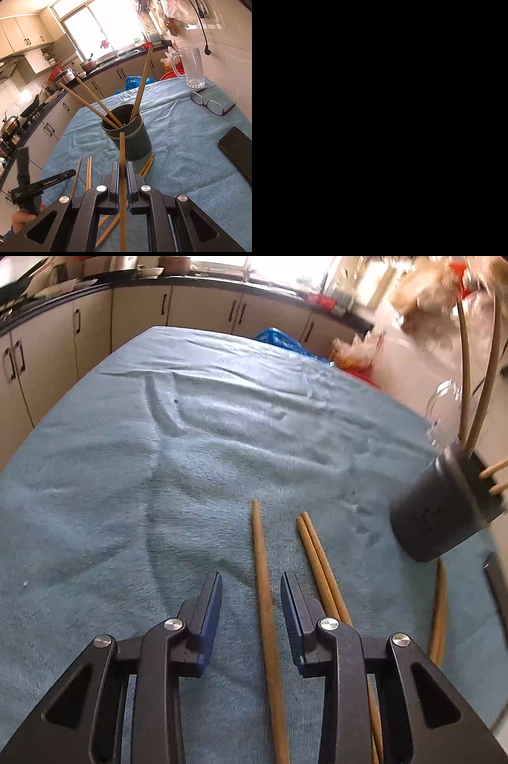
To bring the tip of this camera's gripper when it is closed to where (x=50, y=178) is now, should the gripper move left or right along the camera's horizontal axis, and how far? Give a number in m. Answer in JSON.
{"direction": "left", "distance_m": 0.144}

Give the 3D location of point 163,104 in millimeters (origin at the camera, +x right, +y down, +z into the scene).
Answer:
(123, -71, 373)

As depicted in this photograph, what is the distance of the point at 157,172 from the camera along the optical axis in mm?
215

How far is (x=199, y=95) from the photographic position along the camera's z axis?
288 mm

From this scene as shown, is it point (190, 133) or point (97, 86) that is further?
point (97, 86)

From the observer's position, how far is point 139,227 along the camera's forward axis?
5.62 inches

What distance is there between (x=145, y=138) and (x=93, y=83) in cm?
145.0

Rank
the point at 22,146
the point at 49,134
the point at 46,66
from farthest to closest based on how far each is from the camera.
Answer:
the point at 46,66
the point at 49,134
the point at 22,146

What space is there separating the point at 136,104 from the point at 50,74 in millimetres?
2285

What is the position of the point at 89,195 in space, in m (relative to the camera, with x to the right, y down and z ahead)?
(-0.023, 0.044, 0.063)

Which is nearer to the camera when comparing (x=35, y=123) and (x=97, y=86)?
(x=35, y=123)

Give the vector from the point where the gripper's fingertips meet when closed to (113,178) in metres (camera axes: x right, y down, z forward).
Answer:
(-0.005, -0.005, -0.040)

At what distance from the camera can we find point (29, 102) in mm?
1287

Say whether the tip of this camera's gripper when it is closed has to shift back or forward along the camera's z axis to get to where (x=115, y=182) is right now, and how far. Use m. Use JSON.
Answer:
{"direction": "back", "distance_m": 0.046}

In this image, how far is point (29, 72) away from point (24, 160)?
1.717 m

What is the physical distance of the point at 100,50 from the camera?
5.611 ft

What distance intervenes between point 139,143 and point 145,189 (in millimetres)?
162

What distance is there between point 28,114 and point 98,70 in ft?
3.371

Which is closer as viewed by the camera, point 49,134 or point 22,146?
point 22,146

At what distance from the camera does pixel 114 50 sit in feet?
5.130

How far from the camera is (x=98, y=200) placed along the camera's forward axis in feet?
0.209

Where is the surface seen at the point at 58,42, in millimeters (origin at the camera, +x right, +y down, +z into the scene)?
(-1153, -1521, 1461)

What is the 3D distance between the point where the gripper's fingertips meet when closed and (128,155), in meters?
0.128

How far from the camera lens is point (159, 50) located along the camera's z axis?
1131mm

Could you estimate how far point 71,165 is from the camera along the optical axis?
0.327 m

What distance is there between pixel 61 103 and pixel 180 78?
1316mm

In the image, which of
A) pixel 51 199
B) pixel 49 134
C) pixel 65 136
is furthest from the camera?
pixel 49 134
